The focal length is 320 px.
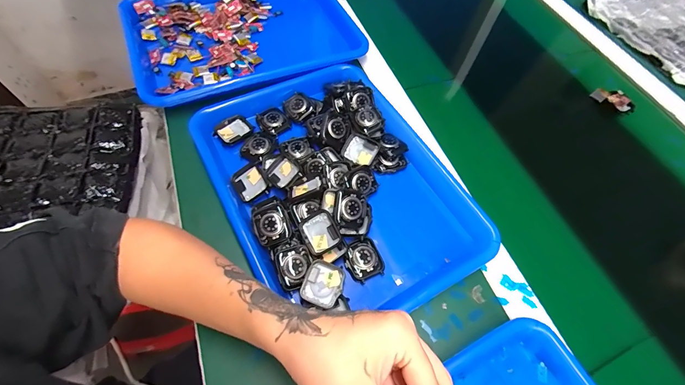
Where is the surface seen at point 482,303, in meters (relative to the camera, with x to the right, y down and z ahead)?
(0.147, 0.117, 0.344)

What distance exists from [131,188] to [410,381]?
0.479 meters

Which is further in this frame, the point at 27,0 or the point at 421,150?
the point at 27,0

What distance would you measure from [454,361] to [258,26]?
1.737 feet

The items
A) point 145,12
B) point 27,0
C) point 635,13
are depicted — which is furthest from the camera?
point 27,0

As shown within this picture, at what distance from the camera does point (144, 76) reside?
1.505ft

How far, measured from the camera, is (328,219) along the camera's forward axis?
0.350 meters

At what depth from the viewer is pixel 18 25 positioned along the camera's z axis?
3.297 ft

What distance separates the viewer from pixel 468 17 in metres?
0.811

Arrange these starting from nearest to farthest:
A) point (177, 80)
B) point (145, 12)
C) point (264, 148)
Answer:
point (264, 148) → point (177, 80) → point (145, 12)

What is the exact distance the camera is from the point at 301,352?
0.684 ft

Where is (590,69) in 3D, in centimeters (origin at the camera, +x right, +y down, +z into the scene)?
(44.5, -22.1, 58.7)

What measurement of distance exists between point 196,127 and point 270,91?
0.109 meters

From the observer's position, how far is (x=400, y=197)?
0.403 m

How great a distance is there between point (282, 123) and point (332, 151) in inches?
3.22

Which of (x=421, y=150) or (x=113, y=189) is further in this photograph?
(x=113, y=189)

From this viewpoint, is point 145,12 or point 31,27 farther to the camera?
point 31,27

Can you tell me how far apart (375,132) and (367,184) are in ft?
0.250

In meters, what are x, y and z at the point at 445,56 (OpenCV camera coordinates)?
(0.286, -0.380, 0.904)

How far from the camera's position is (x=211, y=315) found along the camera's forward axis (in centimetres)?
25.6

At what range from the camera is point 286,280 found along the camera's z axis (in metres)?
0.327

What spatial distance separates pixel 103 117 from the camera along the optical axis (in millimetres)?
540

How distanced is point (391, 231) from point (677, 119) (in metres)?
0.504
